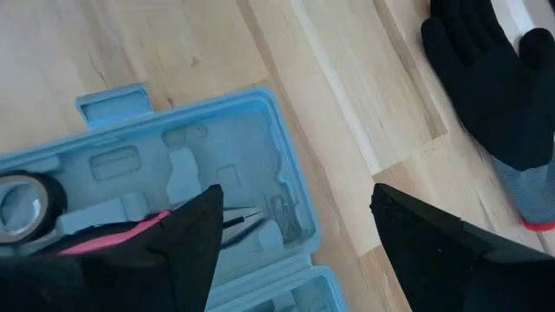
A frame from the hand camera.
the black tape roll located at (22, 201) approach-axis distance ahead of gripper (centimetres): 5.2
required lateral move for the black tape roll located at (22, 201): left
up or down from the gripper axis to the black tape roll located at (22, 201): down
